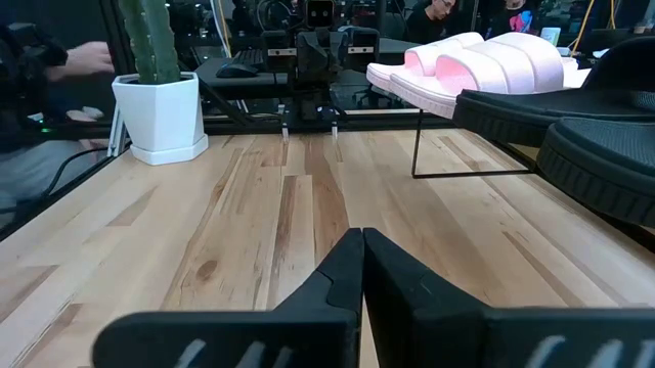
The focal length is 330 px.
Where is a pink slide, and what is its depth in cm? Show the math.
Location: (422, 55)
Endpoints: (369, 80), (482, 40)
Apparent span = sqrt((482 - 369)^2 + (80 - 40)^2) = 120 px
True span ≈ 10.8 cm
Distance from the camera = focal length * true span / apparent span = 330 * 10.8 / 120 = 29.7 cm
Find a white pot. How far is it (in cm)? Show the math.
Location: (160, 107)
Endpoints: (155, 85), (168, 163)
Apparent span = sqrt((168 - 155)^2 + (163 - 85)^2) = 79 px
True span ≈ 13.5 cm
Distance from the camera = focal length * true span / apparent span = 330 * 13.5 / 79 = 56.4 cm
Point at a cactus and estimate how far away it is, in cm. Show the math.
Location: (158, 76)
Endpoints: (131, 45), (172, 34)
Apparent span = sqrt((172 - 131)^2 + (45 - 34)^2) = 42 px
True span ≈ 6.6 cm
Distance from the camera = focal length * true span / apparent span = 330 * 6.6 / 42 = 51.9 cm
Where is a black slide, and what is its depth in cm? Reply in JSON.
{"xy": [510, 118], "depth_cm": 20.6}
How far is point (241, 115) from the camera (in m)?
0.72
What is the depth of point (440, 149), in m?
0.64
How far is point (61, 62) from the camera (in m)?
0.66
